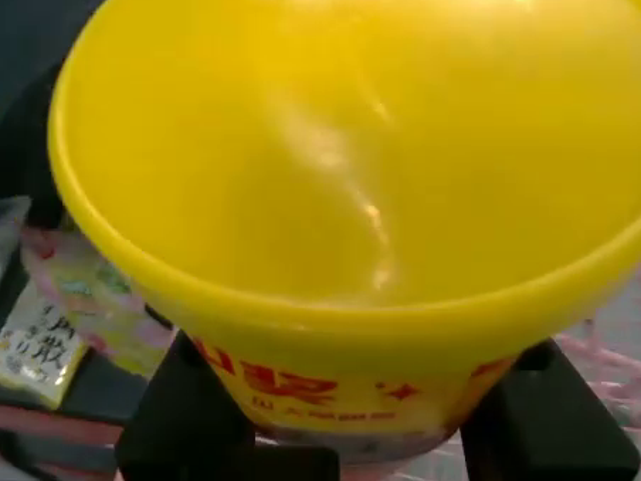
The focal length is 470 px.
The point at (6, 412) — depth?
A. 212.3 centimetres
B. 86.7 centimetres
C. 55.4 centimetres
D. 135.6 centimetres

C.

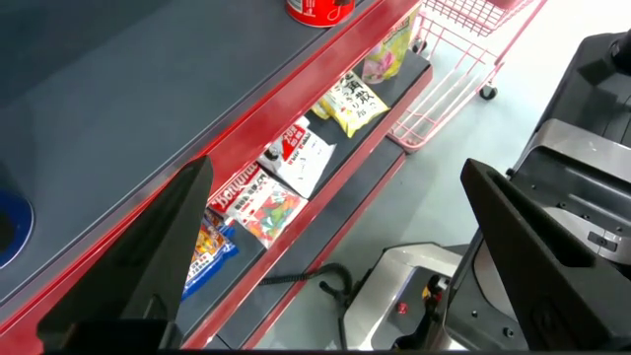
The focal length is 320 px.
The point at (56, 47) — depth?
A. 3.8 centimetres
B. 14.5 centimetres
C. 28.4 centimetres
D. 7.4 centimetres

C.

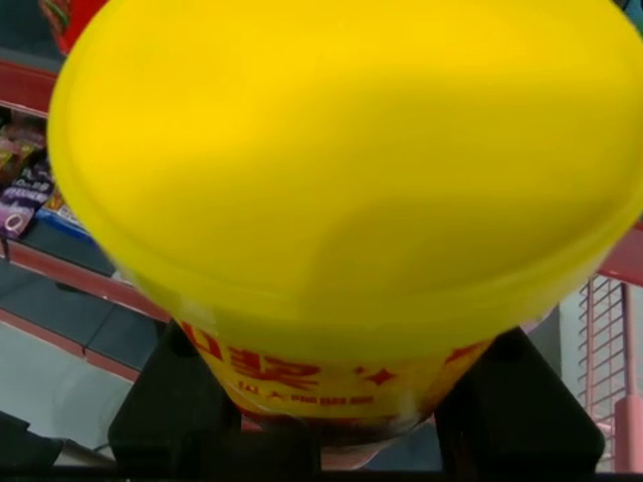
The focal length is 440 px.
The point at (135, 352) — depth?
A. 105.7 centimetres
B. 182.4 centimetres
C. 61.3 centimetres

A.

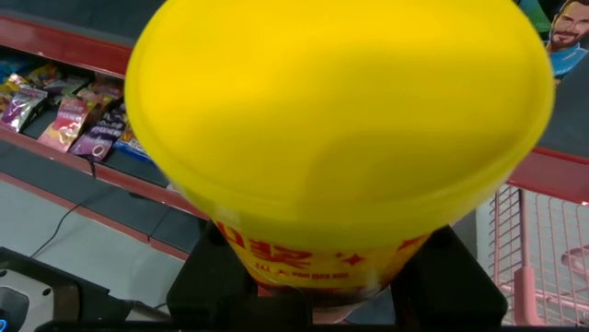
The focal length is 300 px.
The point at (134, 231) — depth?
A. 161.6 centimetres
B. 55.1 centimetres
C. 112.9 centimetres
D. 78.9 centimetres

C.

